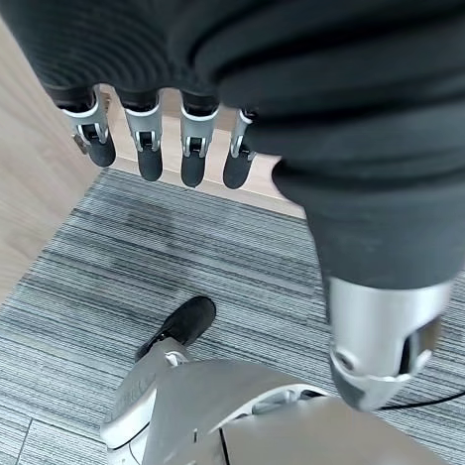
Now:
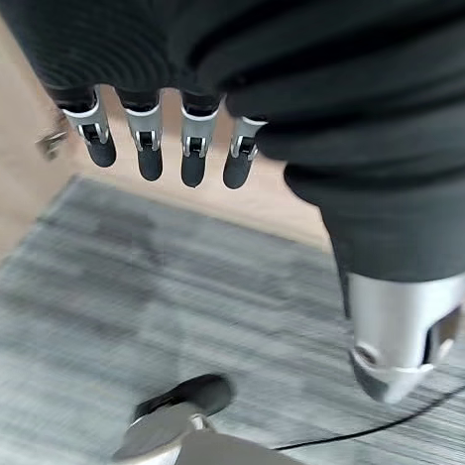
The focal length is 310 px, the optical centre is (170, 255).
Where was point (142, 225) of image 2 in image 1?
[170, 215]
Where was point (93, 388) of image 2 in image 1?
[127, 373]
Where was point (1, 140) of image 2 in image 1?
[41, 135]
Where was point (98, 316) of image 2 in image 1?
[130, 305]
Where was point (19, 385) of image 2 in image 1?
[57, 369]
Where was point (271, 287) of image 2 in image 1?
[300, 274]
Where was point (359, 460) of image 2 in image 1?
hidden
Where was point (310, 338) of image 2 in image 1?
hidden
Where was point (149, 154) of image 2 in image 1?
on the gripper
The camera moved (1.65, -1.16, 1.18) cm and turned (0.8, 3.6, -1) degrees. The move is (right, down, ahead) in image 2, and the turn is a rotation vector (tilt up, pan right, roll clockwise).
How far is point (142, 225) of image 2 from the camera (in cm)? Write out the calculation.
Match in image 1: (170, 215)
Lens distortion: small
Corrected for the turn = (170, 215) rotated by (-0.8, -3.6, 1) degrees = (151, 219)
Shift in x = 151 − 142 = 9 px, too small to triangulate
Estimated depth ≈ 63.2 cm
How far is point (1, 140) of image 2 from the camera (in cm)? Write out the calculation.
Match in image 1: (41, 135)
Lens distortion: small
Corrected for the turn = (41, 135) rotated by (-0.8, -3.6, 1) degrees = (20, 134)
Shift in x = 20 − 1 = 19 px
Pixels from centre = 20 − 170 = -150 px
Depth = (focal length × move right − pixels from centre × move ahead) / shift = (310 × 1.65 − (-150) × 1.18) / 19 = (511.5 − (-177)) / 19 = 688.5 / 19 = 36.2 cm
